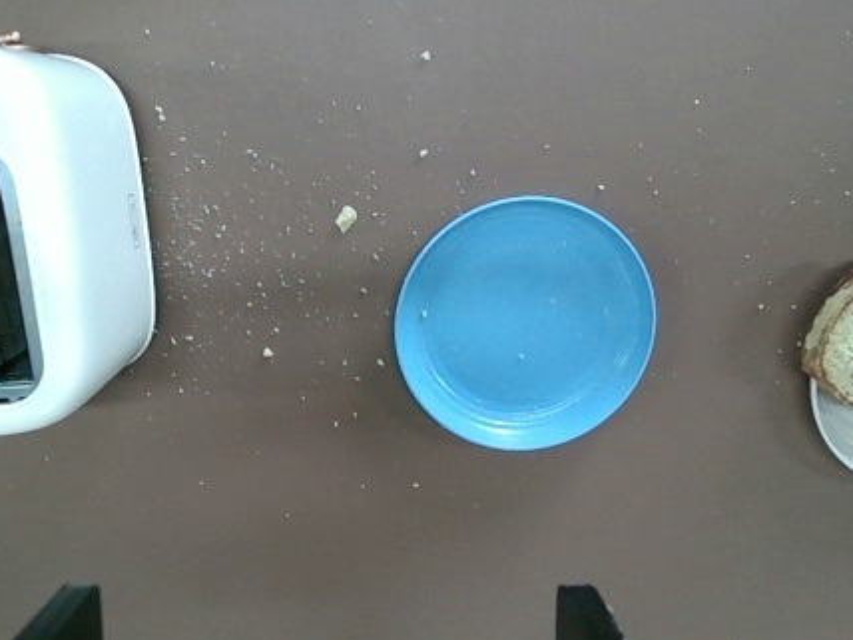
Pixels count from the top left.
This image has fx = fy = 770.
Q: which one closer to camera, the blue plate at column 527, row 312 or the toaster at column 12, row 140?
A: That would be the toaster.
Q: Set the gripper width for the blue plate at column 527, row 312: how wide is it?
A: Maybe 19.6 centimetres.
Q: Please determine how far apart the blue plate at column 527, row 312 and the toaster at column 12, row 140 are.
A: Close to 37.2 centimetres.
